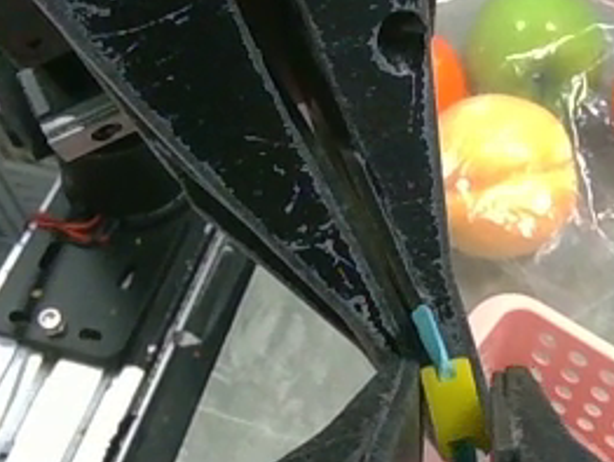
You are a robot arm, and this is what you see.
depth to the spot at [340, 371]: 447 millimeters
the spot at [493, 151]/the spot at [387, 184] closer to camera: the spot at [387, 184]
the spot at [174, 350]-the spot at [430, 155] closer to camera: the spot at [430, 155]
depth reading for the spot at [237, 22]: 121 millimeters
the spot at [233, 352] distance from lens: 457 millimeters
distance from the spot at [233, 352] to the spot at [174, 350]: 31 millimeters
